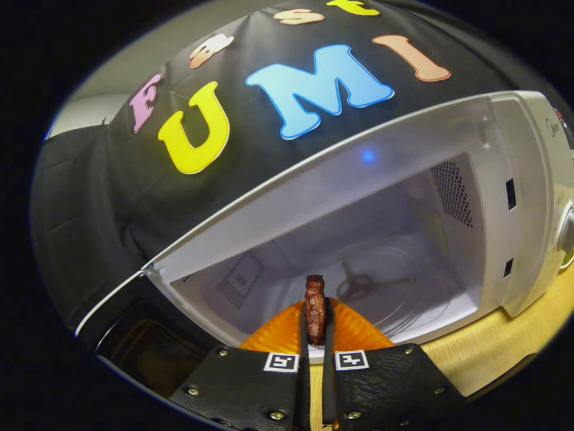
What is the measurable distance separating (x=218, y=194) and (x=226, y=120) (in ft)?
0.855

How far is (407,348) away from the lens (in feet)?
0.172

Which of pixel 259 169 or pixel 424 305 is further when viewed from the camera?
pixel 259 169

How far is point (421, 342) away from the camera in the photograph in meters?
0.128

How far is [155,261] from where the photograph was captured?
148mm

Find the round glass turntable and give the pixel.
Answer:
[406, 287]

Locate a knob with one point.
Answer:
[569, 230]

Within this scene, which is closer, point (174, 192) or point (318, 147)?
point (318, 147)

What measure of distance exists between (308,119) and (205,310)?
51.4cm

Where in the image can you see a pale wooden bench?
(502, 350)

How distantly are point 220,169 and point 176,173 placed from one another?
190 mm

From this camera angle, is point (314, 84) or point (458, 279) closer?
point (458, 279)

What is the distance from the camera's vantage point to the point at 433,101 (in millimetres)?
335

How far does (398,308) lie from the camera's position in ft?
0.572

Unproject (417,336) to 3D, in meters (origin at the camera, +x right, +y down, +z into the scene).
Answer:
(0.121, 0.135, 0.122)

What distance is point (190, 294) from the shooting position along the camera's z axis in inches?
6.72

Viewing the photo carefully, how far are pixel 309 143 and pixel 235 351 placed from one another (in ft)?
1.668

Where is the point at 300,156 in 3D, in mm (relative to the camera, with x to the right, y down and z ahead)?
(32, -178, 495)

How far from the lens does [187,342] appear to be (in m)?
0.654

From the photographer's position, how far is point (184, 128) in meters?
0.549
